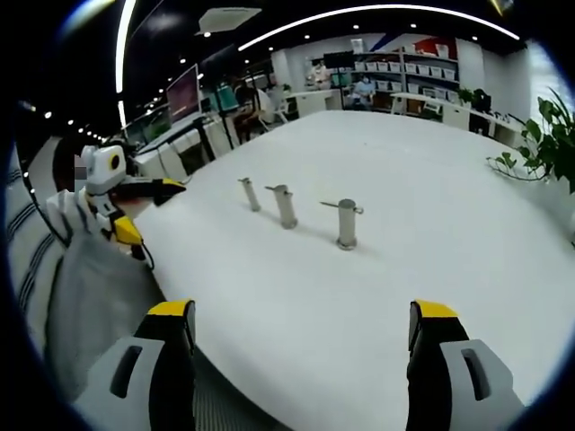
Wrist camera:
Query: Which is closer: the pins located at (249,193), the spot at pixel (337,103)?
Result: The pins located at (249,193)
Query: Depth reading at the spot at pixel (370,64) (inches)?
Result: 135.0 inches
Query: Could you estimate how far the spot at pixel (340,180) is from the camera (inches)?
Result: 14.4 inches
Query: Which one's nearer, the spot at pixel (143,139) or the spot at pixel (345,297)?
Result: The spot at pixel (345,297)
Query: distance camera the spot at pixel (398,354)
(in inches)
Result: 5.0 inches
